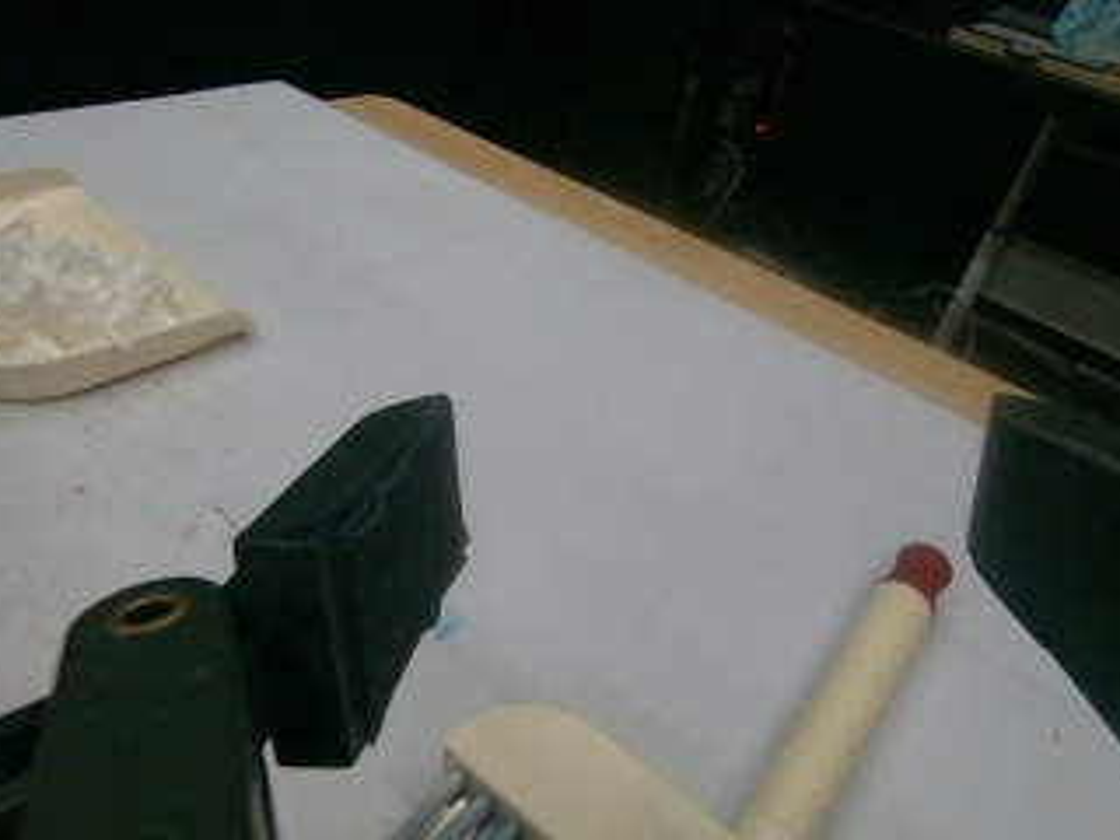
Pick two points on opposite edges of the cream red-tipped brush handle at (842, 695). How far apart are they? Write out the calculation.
Real size ~ 2.0 cm
Opposite edges: (819, 682), (877, 715)
Size in the image = sqrt((877 - 819)**2 + (715 - 682)**2) = 67 px
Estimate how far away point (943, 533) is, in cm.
32.8
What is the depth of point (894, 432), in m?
0.38
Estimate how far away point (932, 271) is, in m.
1.68
